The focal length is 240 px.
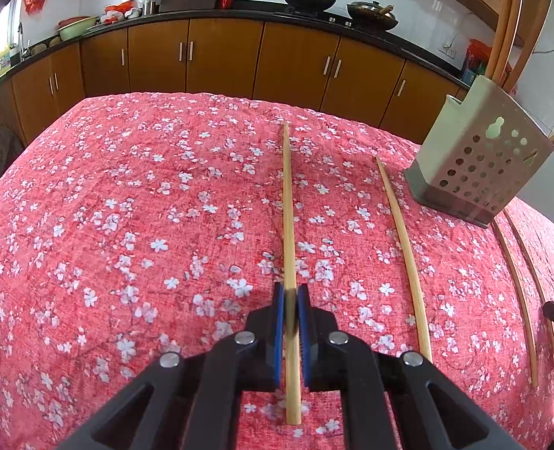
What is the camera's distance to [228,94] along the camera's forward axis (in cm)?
119.6

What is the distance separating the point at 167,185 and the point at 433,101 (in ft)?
5.150

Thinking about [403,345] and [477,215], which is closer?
[403,345]

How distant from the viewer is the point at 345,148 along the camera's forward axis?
0.253 m

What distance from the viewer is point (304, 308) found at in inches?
3.56

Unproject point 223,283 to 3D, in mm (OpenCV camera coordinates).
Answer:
(-30, 32, 130)

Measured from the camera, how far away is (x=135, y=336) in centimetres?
10.0

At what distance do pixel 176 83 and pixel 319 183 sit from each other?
1.340 meters

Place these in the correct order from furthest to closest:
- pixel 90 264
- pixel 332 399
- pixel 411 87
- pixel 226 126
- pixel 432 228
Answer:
pixel 411 87 > pixel 226 126 > pixel 432 228 > pixel 90 264 > pixel 332 399

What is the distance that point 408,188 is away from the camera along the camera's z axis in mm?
228

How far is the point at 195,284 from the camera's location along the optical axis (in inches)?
4.97

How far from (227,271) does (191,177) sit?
8.9cm

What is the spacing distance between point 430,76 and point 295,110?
4.293 feet

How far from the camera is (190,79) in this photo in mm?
1105

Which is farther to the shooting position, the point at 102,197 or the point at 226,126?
the point at 226,126

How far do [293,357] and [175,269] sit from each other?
81 mm

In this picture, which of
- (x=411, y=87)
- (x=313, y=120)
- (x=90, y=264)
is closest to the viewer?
(x=90, y=264)

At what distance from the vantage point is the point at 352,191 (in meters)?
0.204

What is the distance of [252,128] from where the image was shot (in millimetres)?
245

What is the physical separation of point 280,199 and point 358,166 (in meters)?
0.105

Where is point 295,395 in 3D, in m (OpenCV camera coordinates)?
(0.008, 0.080, 0.094)

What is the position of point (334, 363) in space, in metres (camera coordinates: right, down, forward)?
(0.017, 0.042, 0.063)

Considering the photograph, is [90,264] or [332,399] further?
[90,264]
